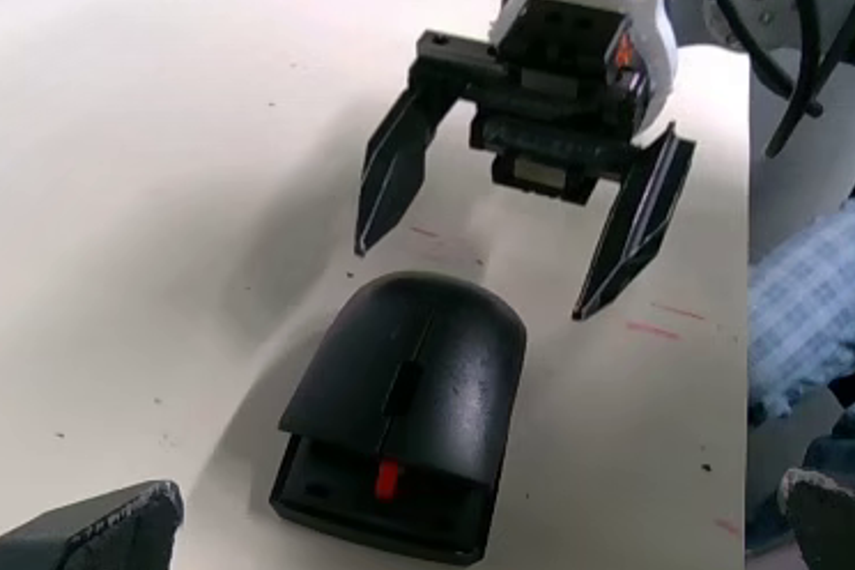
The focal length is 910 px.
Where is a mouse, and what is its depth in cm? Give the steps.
Location: (394, 421)
Edges: (296, 390), (506, 432)
Size in the image = √((506 - 296)² + (432 - 390)²) = 214 px
Physical size ≈ 5.7 cm
Distance = focal length · physical size / size in the image = 910 · 5.7 / 214 = 24.2 cm
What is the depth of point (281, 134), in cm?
40.7
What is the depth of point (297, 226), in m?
0.350
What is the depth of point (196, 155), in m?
0.381
